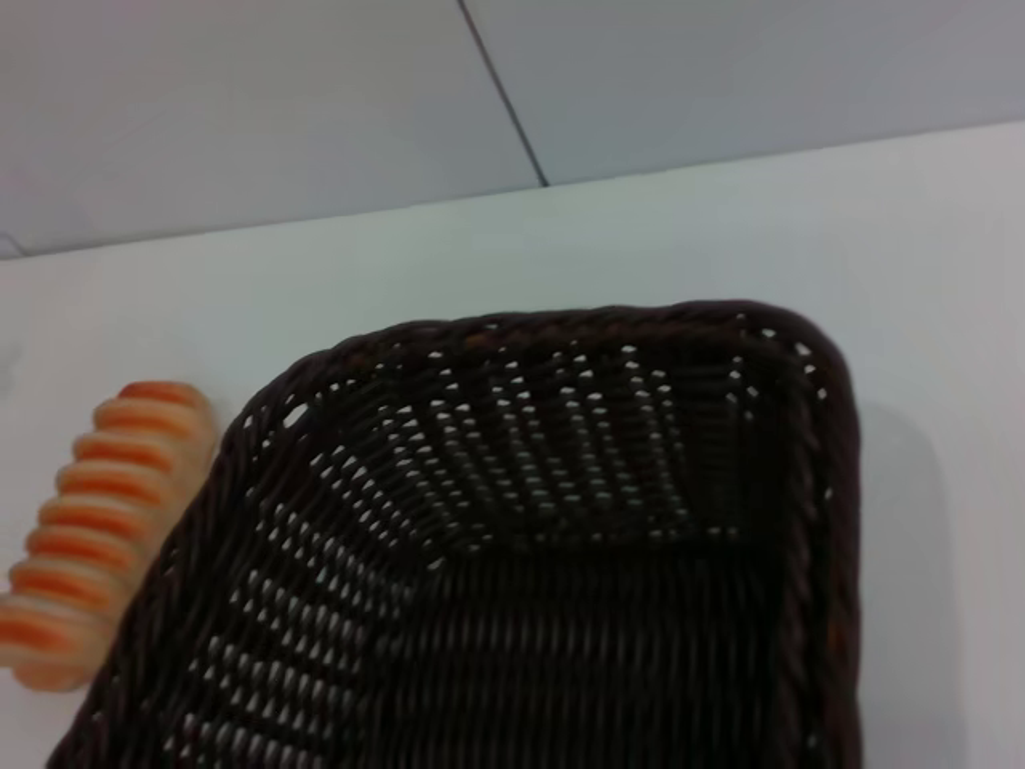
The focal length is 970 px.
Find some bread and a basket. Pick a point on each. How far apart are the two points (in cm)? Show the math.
Bread: at (96, 529), depth ≈ 39.6 cm
Basket: at (559, 559), depth ≈ 37.2 cm
Offset in the image plane ≈ 18.7 cm
Depth offset = 39.6 - 37.2 = 2.4 cm
Total distance = √(offset in the image plane² + depth offset²) = √(18.7² + 2.4²) = 18.9 cm
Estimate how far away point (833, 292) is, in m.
0.406
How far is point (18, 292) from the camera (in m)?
0.633
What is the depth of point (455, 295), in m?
0.482
